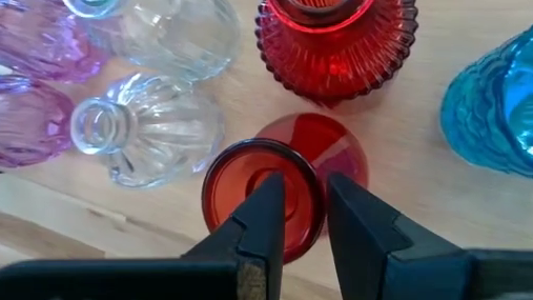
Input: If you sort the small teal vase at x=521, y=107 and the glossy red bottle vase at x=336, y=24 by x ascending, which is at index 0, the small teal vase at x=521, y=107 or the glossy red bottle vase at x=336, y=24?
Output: the glossy red bottle vase
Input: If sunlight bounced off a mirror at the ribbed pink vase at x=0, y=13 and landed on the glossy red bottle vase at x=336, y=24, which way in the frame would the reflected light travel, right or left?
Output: right
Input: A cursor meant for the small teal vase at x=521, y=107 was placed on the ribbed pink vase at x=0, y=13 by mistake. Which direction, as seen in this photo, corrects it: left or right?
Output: right
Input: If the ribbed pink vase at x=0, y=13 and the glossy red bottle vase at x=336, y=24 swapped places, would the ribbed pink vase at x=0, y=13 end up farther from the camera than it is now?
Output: no
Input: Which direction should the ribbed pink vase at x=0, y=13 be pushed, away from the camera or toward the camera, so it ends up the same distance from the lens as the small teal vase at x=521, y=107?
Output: toward the camera
